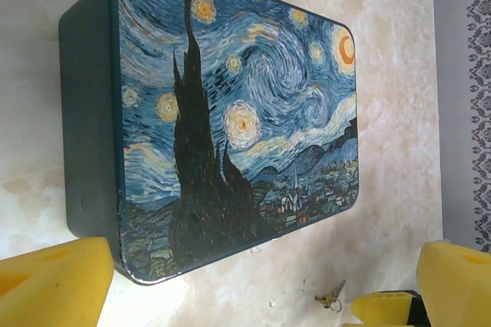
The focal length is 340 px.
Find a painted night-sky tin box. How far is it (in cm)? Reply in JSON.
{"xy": [210, 132], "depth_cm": 14.9}
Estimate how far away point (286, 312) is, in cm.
29.6
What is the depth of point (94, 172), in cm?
13.8
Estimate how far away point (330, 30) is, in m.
0.218
